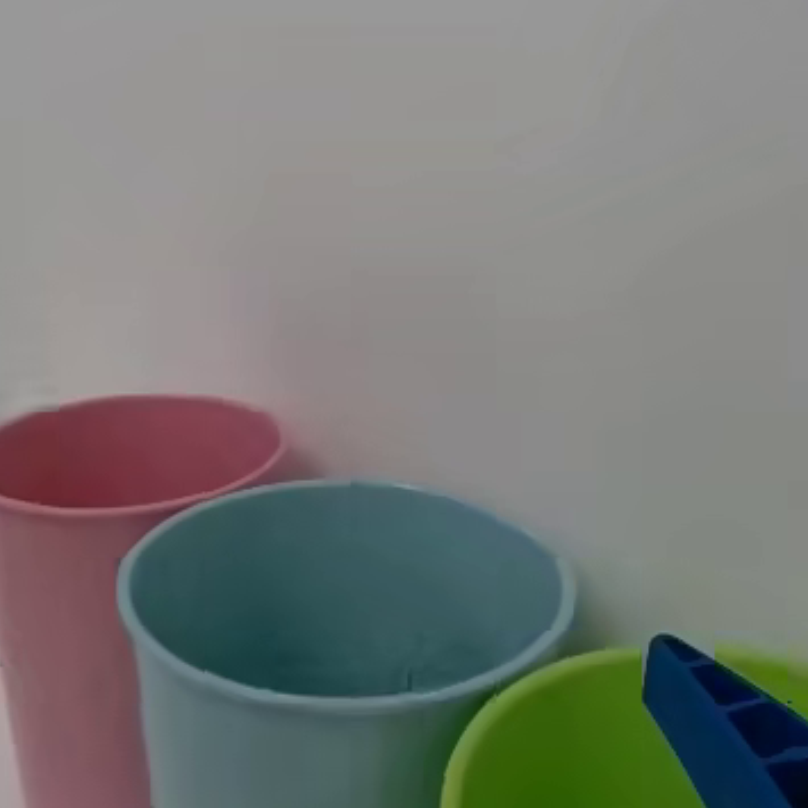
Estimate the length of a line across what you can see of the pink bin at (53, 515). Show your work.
True span ≈ 22.6 cm
Edge pixels: (23, 789), (153, 396)
Span in the image = sqrt((153 - 23)^2 + (789 - 396)^2) = 414 px
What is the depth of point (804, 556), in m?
0.287
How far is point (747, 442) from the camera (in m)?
0.295
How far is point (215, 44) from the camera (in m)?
0.478
